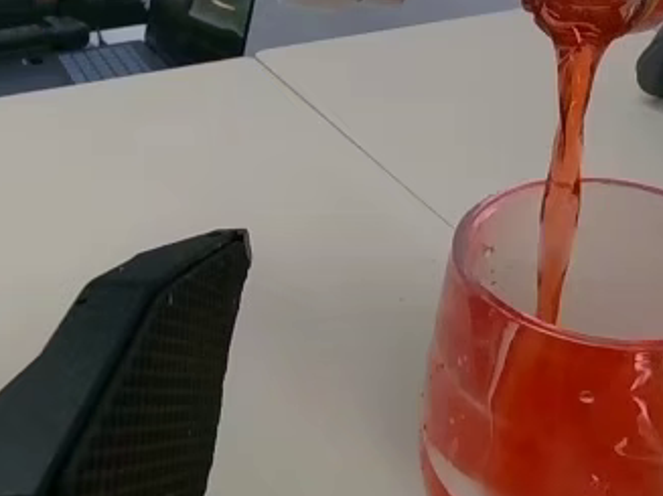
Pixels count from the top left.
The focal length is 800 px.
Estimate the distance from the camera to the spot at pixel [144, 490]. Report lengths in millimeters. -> 73
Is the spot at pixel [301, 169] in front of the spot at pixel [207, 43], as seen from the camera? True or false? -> True
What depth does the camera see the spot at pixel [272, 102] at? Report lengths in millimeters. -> 609
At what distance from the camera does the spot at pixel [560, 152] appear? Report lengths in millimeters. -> 168
